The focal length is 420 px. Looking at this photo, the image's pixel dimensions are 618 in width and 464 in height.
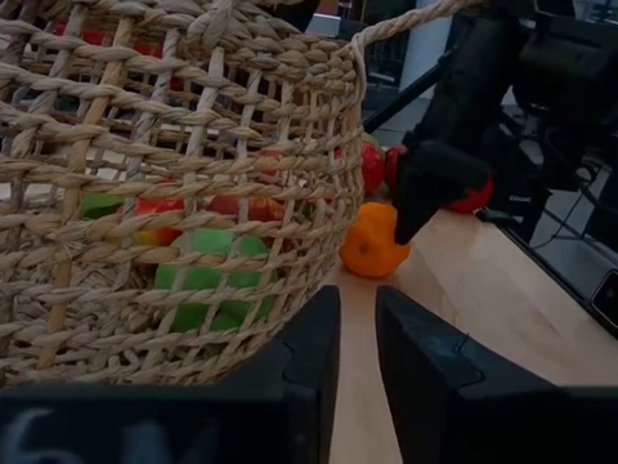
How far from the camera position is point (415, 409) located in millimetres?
76

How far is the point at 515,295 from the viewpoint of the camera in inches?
16.69

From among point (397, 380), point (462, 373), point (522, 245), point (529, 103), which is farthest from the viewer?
point (522, 245)

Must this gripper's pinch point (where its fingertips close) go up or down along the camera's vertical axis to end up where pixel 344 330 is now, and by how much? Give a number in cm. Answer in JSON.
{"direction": "down", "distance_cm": 6.2}

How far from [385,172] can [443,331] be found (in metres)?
0.582

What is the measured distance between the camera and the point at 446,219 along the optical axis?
1.915ft

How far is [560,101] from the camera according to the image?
12.20 inches

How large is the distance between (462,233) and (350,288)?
0.737ft

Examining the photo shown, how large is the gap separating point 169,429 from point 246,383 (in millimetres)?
26

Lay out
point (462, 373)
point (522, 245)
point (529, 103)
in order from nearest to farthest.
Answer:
point (462, 373), point (529, 103), point (522, 245)

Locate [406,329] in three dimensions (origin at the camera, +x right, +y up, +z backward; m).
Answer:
(0.019, -0.019, -0.080)

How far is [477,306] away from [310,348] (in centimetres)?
37.2

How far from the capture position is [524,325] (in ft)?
1.243

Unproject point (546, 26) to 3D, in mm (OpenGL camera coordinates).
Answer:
(184, 159, -314)

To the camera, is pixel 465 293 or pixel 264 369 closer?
pixel 264 369

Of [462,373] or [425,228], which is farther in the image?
[425,228]

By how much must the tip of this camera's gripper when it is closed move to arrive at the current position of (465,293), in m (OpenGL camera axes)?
(0.146, -0.042, -0.311)

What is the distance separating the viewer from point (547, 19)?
0.312m

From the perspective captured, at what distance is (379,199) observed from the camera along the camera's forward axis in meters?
0.638

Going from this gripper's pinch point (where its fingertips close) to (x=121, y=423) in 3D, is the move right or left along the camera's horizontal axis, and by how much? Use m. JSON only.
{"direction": "left", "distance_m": 0.030}

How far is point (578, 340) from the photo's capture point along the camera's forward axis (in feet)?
1.187

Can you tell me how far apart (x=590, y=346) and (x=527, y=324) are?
0.054 metres

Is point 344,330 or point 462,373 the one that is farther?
point 344,330

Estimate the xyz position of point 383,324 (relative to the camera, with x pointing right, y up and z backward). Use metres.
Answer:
(0.017, -0.021, -0.096)

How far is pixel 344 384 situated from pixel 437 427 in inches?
9.49

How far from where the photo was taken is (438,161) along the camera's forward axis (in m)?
0.312

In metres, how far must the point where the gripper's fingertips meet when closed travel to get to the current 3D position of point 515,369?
0.048
